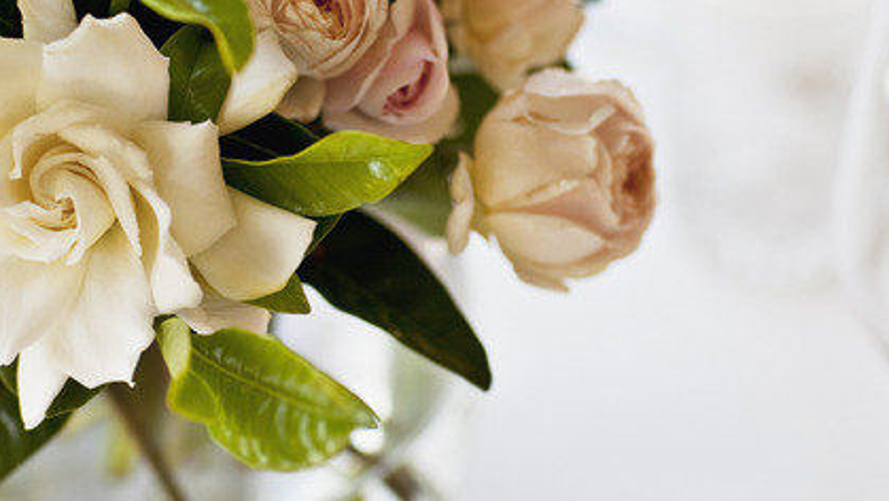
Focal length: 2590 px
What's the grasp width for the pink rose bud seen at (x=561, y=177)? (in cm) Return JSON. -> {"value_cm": 4}
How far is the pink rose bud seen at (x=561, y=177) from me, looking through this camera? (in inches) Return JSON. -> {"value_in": 20}
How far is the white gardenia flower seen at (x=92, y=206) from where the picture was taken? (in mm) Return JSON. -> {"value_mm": 445}
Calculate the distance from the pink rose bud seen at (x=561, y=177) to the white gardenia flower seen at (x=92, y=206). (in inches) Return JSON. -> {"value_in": 4}
